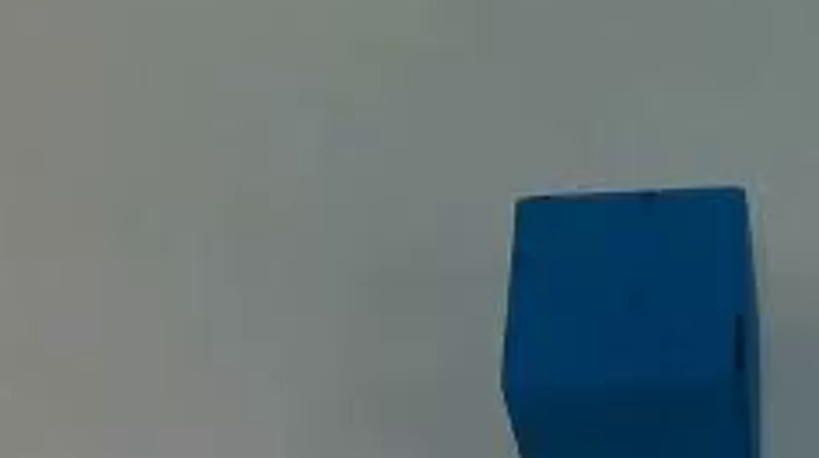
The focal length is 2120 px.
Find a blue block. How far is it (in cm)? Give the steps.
Position in the image: (638, 344)
Edges: (500, 352), (759, 344)
Apparent size = sqrt((759 - 500)**2 + (352 - 344)**2) = 259 px
Actual size ~ 5.1 cm
Depth = focal length * actual size / apparent size = 2120 * 5.1 / 259 = 41.7 cm
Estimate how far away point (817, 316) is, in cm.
47.8
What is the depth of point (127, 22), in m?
0.558
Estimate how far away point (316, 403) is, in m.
0.473
